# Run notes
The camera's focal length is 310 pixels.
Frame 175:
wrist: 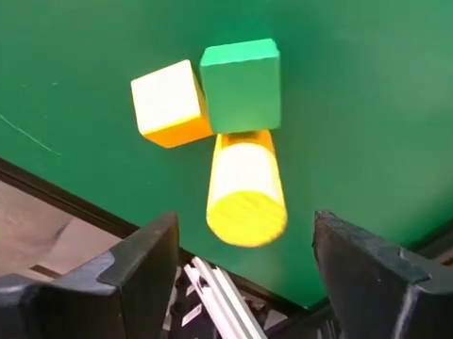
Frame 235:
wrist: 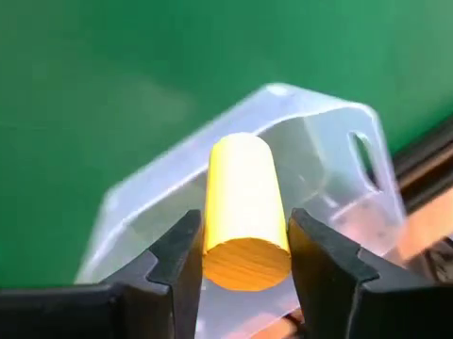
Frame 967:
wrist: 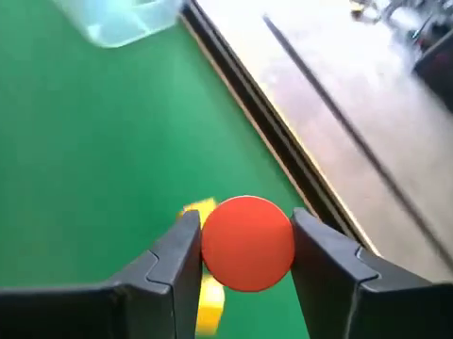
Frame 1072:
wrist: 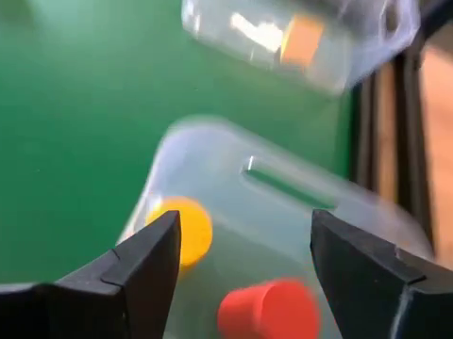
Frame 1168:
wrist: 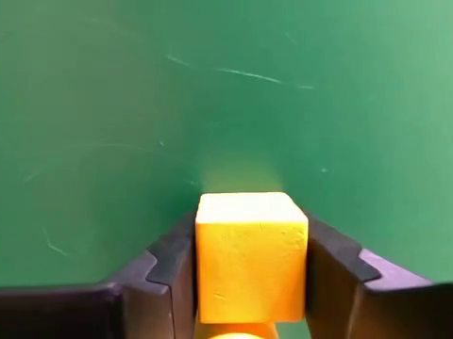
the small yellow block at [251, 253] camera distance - 0.078 meters
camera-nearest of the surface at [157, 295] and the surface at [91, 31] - The surface at [157, 295]
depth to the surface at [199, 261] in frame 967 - 0.088 meters
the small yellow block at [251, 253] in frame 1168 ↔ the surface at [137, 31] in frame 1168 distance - 0.072 meters
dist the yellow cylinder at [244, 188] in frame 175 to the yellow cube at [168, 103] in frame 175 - 0.058 meters
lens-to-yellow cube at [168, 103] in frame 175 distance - 0.143 meters
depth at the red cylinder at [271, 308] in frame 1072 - 0.140 meters
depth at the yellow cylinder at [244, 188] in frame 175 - 0.116 meters
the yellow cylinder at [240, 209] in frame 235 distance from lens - 0.102 meters
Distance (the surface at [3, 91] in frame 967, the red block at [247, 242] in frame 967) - 0.289 meters
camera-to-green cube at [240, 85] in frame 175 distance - 0.123 meters
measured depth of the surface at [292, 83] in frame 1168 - 0.095 meters
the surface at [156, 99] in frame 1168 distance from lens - 0.095 meters
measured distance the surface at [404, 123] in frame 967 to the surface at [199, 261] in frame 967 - 2.299 meters
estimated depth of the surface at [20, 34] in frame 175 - 0.143 meters
